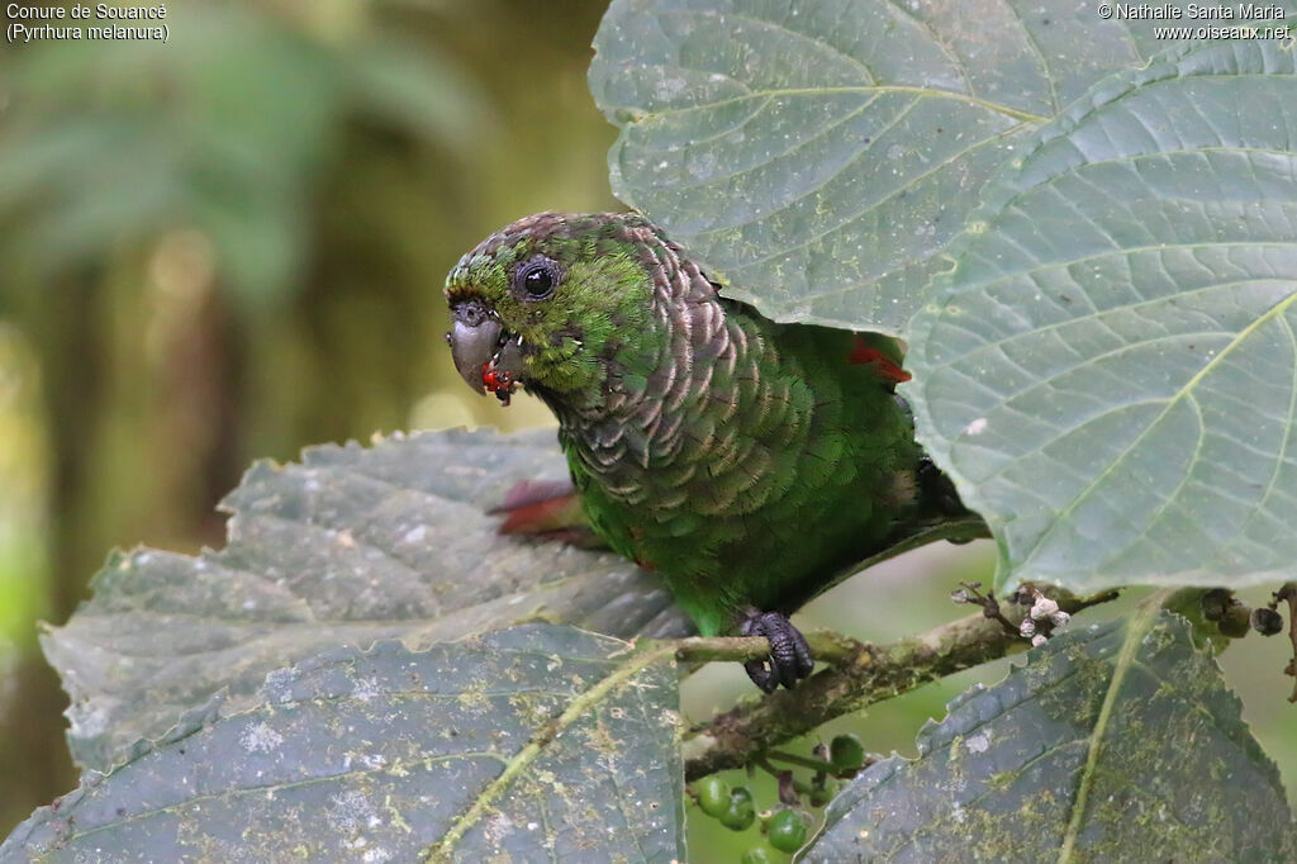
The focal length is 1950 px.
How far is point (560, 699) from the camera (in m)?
0.298
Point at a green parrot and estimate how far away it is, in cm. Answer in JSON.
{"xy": [698, 419], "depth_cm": 37.0}
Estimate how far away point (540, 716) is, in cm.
29.5
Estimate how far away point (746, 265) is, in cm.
30.3
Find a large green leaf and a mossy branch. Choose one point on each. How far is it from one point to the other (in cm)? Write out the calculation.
Large green leaf: pixel (332, 580), depth ≈ 39.0 cm
Mossy branch: pixel (844, 680), depth ≈ 33.5 cm
Difference across the image ≈ 9.8 cm
Depth difference = 39.0 - 33.5 = 5.5 cm
Straight-line distance = √(difference across the image² + depth difference²) = √(9.8² + 5.5²) = 11.2 cm
